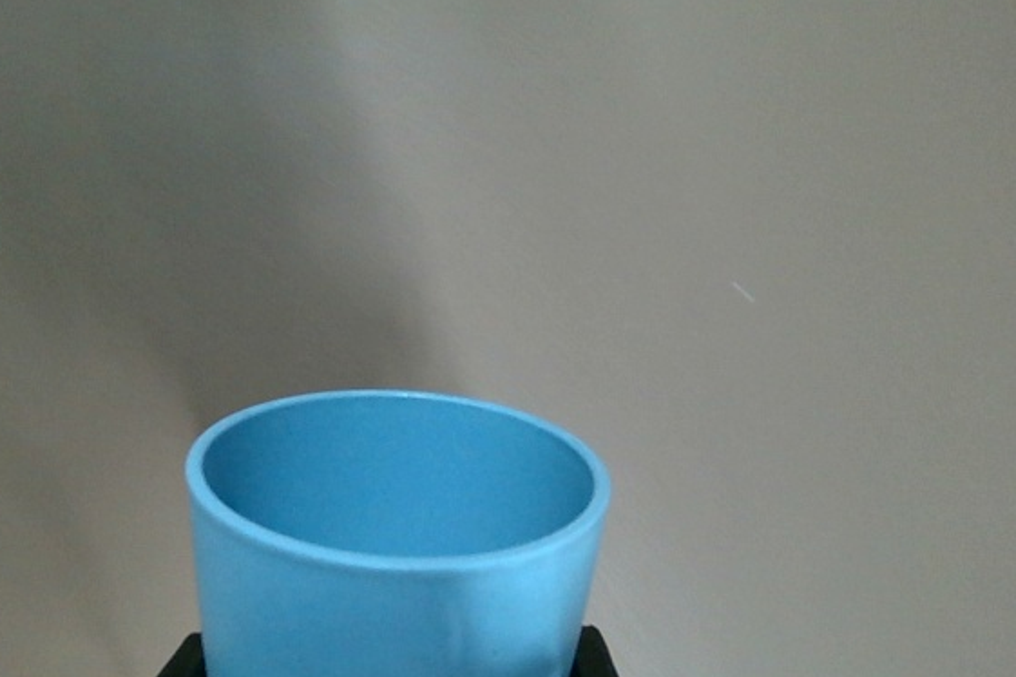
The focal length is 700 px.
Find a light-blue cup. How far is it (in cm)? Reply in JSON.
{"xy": [397, 540], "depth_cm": 17.6}
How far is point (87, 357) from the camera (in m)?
0.246
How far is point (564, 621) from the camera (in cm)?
12.4
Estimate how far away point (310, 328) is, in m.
0.247
